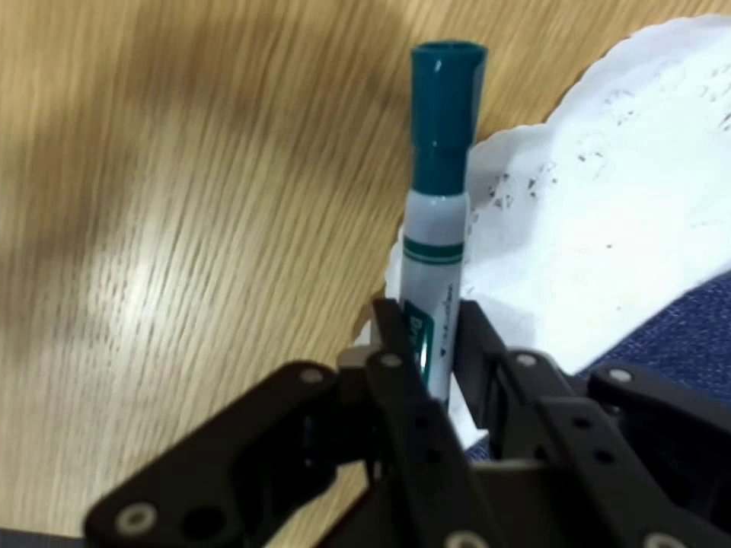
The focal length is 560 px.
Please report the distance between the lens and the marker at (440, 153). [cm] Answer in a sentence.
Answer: The camera sees the marker at (440, 153) at a depth of 13.9 cm.
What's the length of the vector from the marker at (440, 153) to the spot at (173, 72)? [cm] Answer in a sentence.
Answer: In the real scene, the marker at (440, 153) and the spot at (173, 72) are separated by 9.0 cm, point to point.
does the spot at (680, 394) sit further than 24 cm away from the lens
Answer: No
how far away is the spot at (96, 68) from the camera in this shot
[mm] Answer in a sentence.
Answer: The spot at (96, 68) is at a depth of 166 mm.
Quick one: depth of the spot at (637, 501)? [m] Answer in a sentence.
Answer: Looking through the camera, the spot at (637, 501) is about 0.080 m away.
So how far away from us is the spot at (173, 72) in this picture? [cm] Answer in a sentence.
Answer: The spot at (173, 72) appears at a camera distance of 17.0 cm.
